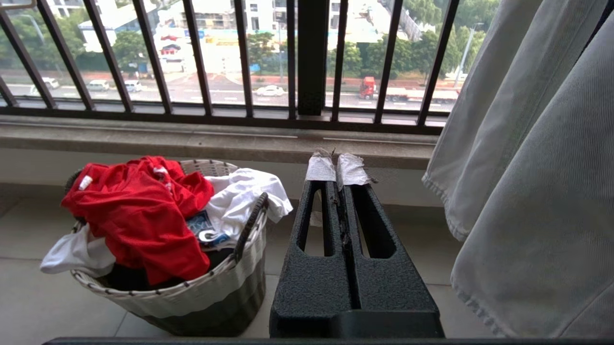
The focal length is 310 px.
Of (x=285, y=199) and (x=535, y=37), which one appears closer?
(x=535, y=37)

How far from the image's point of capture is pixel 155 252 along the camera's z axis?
1.700 ft

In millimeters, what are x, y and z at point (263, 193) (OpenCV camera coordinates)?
(-82, 38, 583)

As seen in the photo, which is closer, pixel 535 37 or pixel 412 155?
pixel 535 37

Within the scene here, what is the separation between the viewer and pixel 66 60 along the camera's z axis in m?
0.861

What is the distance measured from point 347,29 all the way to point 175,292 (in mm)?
714

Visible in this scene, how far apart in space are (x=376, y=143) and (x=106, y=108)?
2.762 ft

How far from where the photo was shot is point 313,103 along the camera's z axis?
936 millimetres

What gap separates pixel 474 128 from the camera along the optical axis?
1.592 feet

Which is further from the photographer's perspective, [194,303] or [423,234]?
[423,234]

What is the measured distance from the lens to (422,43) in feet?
2.690

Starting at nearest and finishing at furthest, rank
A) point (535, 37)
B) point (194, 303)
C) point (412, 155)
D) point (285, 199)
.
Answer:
point (535, 37), point (194, 303), point (285, 199), point (412, 155)

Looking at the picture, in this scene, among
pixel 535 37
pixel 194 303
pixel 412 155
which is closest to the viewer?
pixel 535 37

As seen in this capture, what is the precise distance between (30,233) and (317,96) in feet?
3.370

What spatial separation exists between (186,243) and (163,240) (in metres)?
0.038

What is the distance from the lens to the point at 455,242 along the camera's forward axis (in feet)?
3.274

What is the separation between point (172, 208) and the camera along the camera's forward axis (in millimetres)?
554

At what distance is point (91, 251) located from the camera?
555mm

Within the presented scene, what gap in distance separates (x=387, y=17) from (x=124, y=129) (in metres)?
0.845

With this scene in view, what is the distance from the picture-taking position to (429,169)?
58.5 cm

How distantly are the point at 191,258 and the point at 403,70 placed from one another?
0.725m

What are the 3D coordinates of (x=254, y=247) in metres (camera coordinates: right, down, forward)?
(-0.101, 0.142, 0.599)

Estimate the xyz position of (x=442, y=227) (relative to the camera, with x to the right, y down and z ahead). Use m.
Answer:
(0.458, 0.182, 1.045)
